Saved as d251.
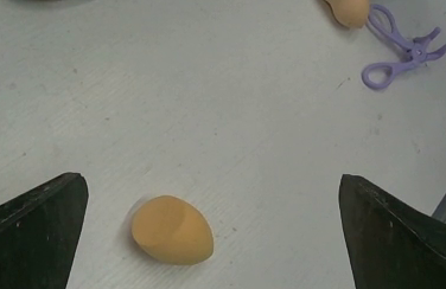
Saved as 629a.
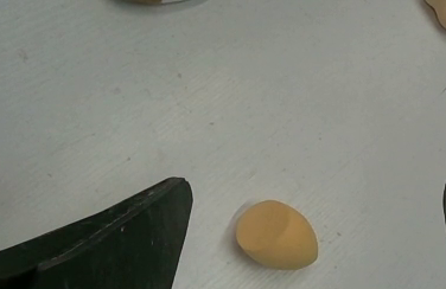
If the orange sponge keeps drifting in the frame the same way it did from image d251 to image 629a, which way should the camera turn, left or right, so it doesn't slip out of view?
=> right
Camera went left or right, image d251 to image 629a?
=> left
